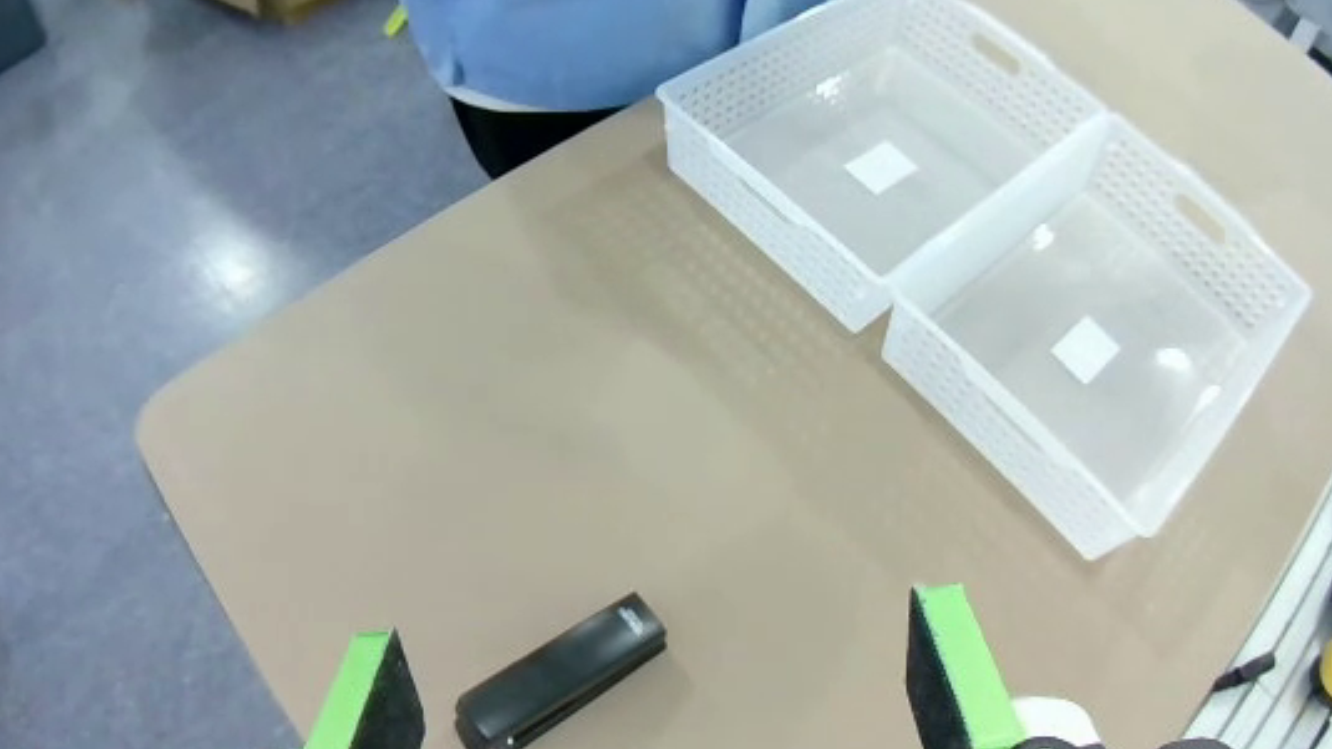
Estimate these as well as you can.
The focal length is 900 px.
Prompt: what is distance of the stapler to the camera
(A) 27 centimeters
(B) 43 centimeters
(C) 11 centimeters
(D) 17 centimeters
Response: B

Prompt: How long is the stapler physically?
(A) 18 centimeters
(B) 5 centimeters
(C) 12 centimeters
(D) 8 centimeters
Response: C

